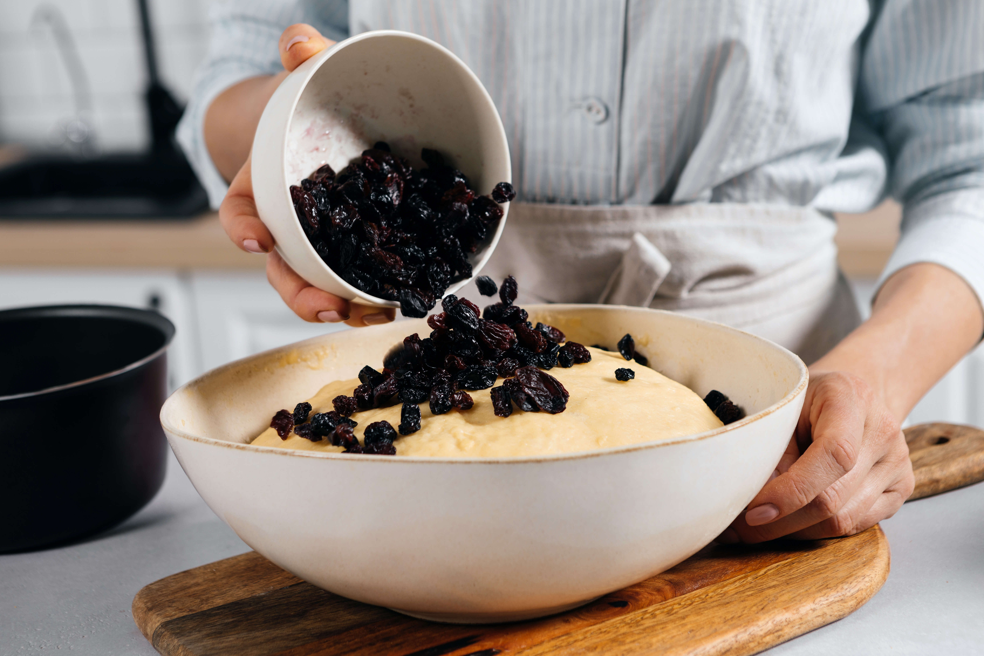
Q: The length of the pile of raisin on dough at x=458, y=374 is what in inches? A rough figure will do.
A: Approximately 9 in.
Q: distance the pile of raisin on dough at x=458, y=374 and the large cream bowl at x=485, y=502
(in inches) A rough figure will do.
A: Approximately 5 in.
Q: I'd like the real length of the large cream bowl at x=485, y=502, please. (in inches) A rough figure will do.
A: Approximately 9 in.
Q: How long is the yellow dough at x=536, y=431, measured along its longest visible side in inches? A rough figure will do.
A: Approximately 8 in.
